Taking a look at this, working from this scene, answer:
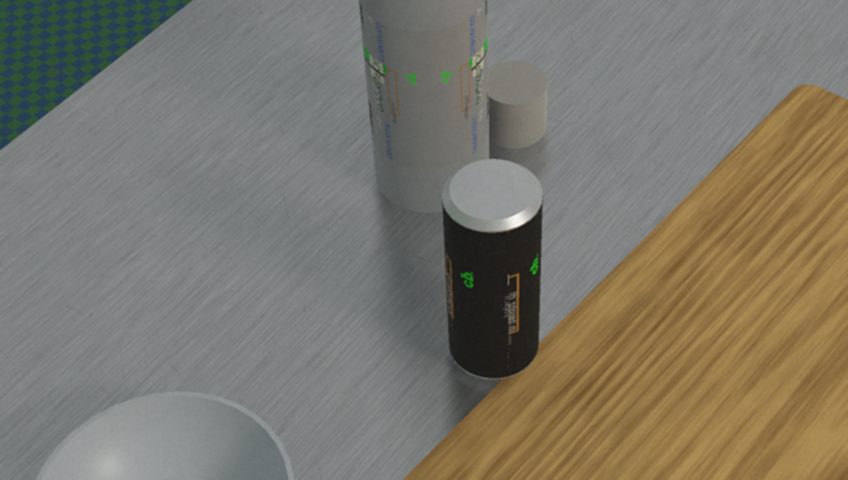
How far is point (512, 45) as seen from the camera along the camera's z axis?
1.04m

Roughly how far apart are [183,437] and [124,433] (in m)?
0.03

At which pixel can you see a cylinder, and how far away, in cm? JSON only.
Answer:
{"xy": [516, 104], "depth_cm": 93.9}

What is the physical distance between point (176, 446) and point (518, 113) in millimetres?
317

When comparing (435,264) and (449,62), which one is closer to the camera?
(449,62)

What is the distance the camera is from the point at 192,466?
0.80m

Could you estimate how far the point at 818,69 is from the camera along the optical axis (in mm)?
1010

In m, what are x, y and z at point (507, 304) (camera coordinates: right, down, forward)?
(0.045, 0.035, 0.784)

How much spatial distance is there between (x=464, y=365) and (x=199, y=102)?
0.31m

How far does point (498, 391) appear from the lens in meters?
0.83

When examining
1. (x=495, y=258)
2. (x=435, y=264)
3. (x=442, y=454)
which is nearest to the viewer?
(x=495, y=258)

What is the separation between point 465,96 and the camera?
86.8 cm

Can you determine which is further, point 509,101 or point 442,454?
point 509,101

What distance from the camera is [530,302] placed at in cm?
79.6

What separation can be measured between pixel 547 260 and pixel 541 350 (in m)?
0.07

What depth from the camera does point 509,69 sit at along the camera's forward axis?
96.3 cm

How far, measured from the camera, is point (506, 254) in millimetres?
754

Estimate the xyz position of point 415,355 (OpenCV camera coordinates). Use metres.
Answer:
(-0.005, 0.068, 0.853)
